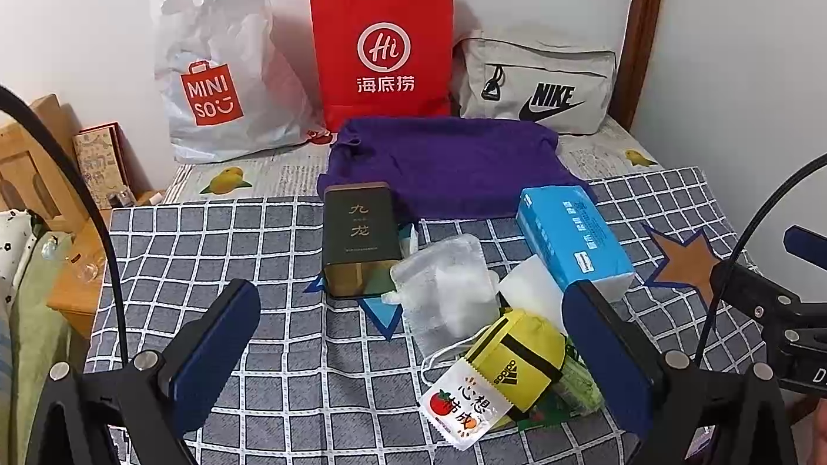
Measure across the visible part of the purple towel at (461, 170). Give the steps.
Physical span ≈ 35.2 cm
Edge pixels: (323, 172), (567, 169)
Apparent span = √((567 - 323)² + (172 - 169)²) = 244 px
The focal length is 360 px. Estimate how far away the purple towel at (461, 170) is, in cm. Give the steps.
Depth = focal length · physical span / apparent span = 360 · 35.2 / 244 = 51.9 cm
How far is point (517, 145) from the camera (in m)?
0.585
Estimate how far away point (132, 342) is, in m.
0.275
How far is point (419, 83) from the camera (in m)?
0.595
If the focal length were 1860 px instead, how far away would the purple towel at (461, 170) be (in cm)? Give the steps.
Depth = focal length · physical span / apparent span = 1860 · 35.2 / 244 = 268.3 cm
